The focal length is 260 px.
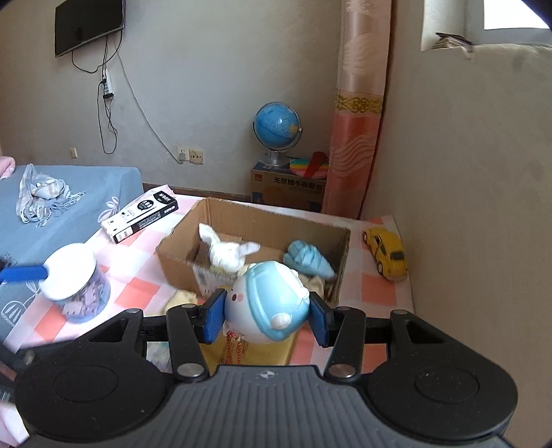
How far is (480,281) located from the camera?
0.184 metres

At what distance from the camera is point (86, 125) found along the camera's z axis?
1365 mm

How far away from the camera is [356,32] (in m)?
0.535

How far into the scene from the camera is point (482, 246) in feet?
0.621

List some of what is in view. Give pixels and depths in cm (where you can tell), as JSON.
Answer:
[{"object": "white-lidded jar", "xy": [74, 284], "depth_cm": 25.5}, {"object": "white cloth", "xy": [226, 253], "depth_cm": 35.0}, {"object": "yellow toy car", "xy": [388, 253], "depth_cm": 36.3}, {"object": "cardboard box", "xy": [179, 257]}, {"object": "blue cloth", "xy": [309, 260], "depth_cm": 30.4}]

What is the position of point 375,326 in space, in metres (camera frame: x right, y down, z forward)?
(0.040, 0.033, 0.085)

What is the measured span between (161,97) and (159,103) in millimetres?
43

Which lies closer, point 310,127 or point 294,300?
point 294,300

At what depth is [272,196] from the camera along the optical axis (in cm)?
114.5

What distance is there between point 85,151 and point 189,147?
966 mm

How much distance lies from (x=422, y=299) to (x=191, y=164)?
1396 mm

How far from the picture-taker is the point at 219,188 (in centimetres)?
147.1

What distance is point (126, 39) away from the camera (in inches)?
38.08

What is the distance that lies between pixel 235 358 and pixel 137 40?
1586 mm

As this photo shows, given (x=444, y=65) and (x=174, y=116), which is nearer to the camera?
(x=444, y=65)

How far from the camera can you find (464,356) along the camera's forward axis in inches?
2.03

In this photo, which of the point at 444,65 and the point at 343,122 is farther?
the point at 343,122

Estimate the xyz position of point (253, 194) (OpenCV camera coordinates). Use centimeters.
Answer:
(-6.7, -19.1, 116.7)
